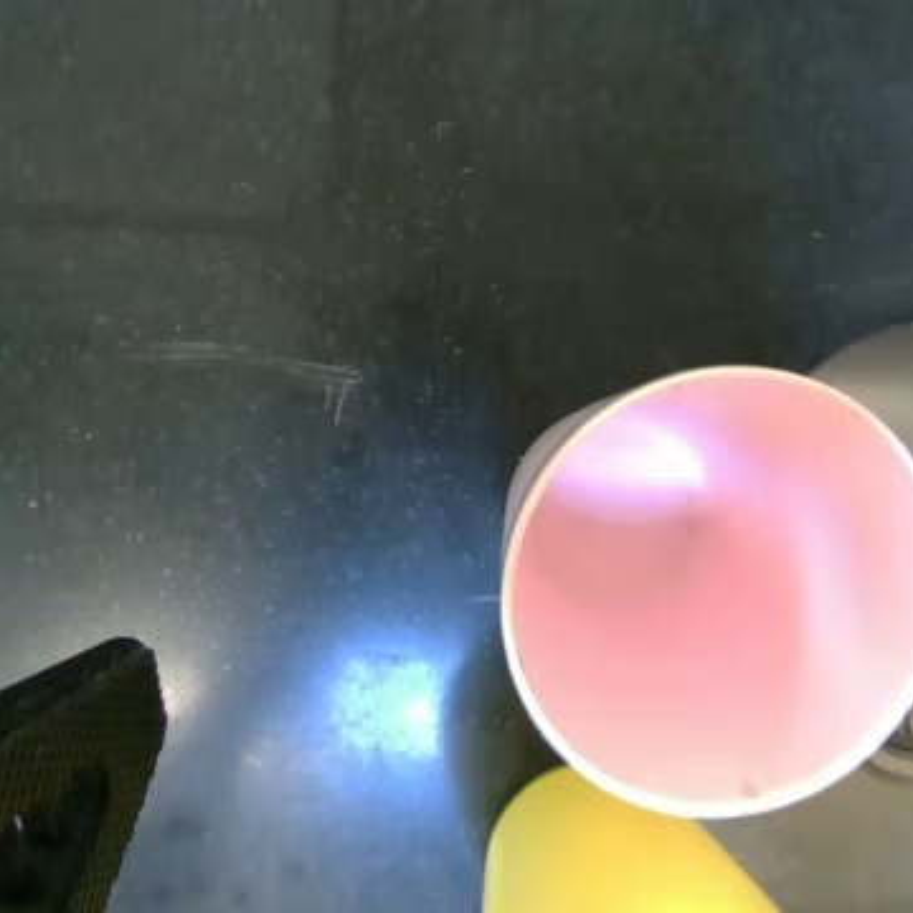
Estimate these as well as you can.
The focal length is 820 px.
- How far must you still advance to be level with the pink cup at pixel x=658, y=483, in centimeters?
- 12 cm
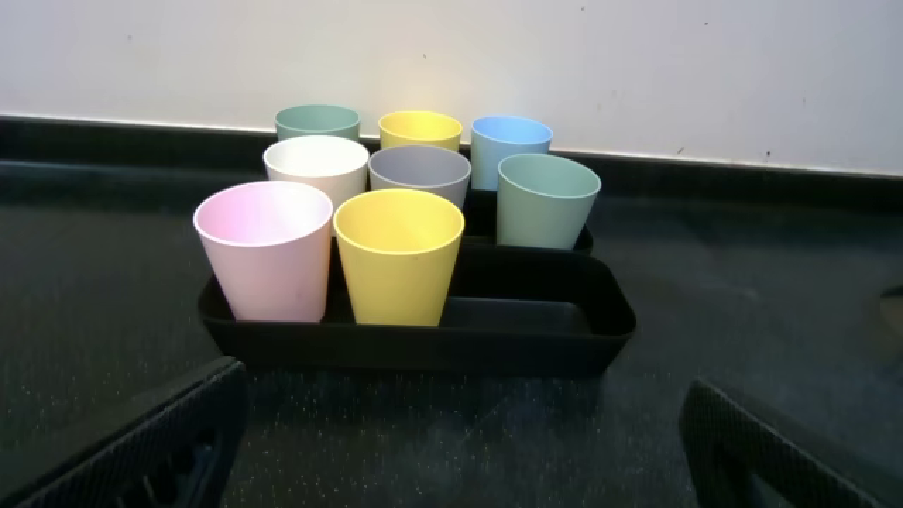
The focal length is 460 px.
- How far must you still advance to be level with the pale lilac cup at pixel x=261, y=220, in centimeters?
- 19 cm
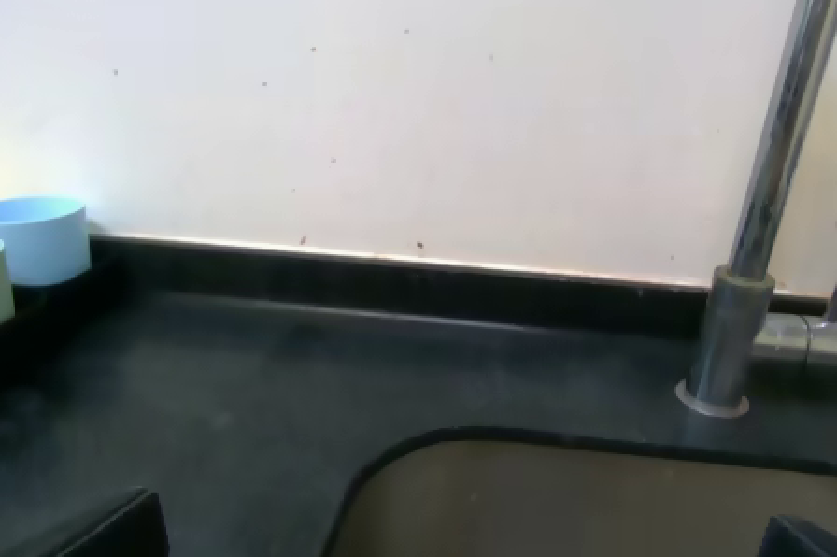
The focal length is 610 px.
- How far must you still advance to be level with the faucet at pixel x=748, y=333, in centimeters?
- 26 cm
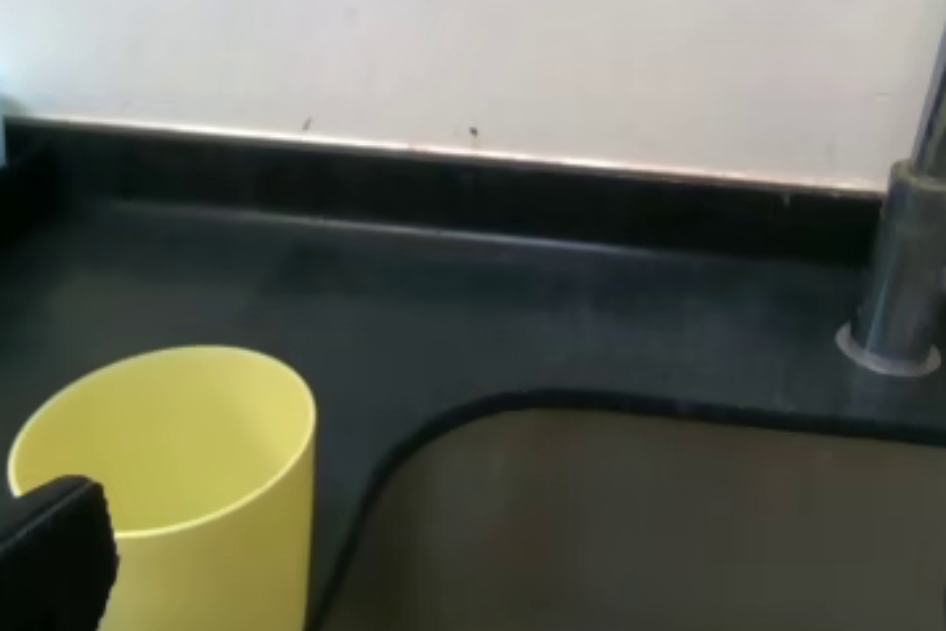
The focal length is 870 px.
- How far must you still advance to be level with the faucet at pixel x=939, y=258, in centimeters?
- 26 cm
